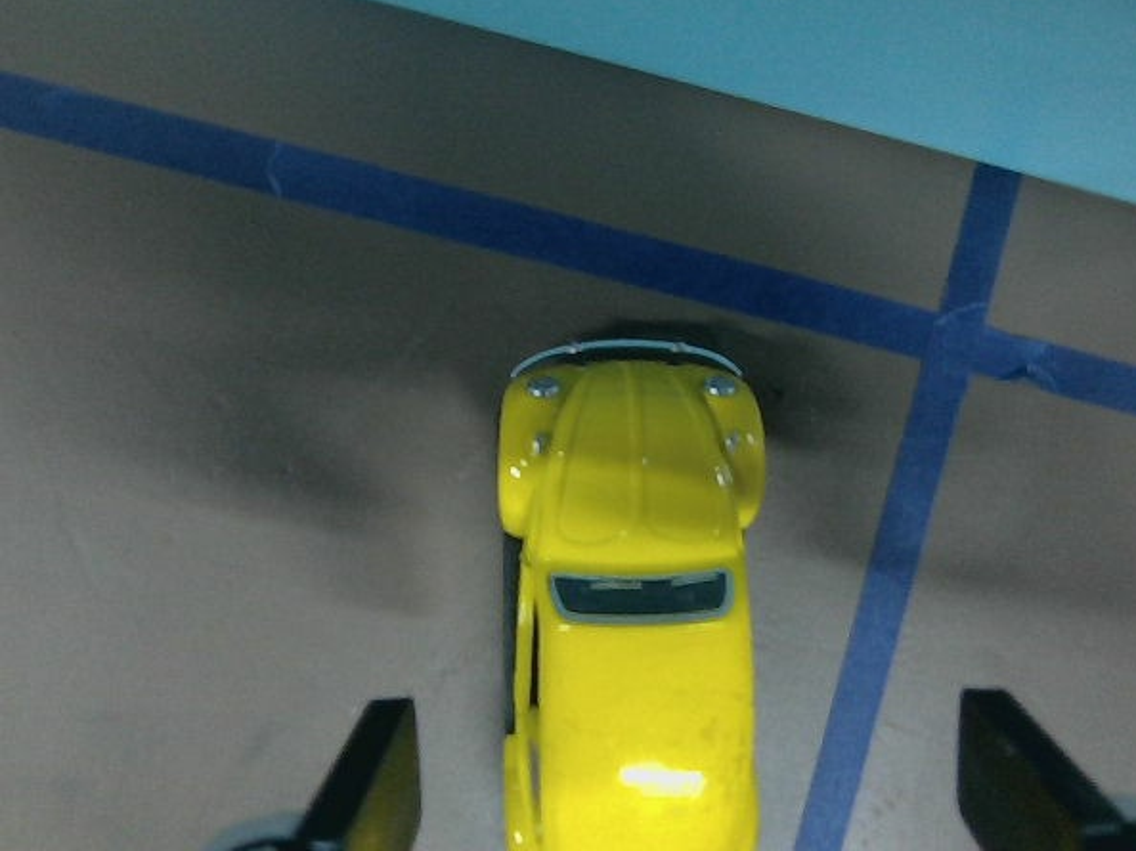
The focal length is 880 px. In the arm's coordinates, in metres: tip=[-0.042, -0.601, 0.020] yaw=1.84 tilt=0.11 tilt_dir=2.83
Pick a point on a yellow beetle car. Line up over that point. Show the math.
Yellow beetle car: pixel (632, 643)
Going straight down, the gripper lands at: (683, 718)
Error right in the image ≈ -0.010 m
Error up in the image ≈ 0.018 m
Image right, in the arm's axes = (cos(yaw), sin(yaw)) = (cos(1.84), sin(1.84)) = (-0.266, 0.964)
Image up, in the arm's axes = (-sin(yaw), cos(yaw)) = (-0.964, -0.266)
Move = error right * image right + error up * image up = -0.010 * (-0.266, 0.964) + 0.018 * (-0.964, -0.266) = (-0.015, -0.014) m
Goal = tip + move = (-0.042, -0.601) + (-0.015, -0.014) = (-0.057, -0.615) m
Length of the move = sqrt((-0.015)^2 + (-0.014)^2) = 0.021 m
Lined up to begin with (within 0.02 m)? 0.021 >= 0.02, so no
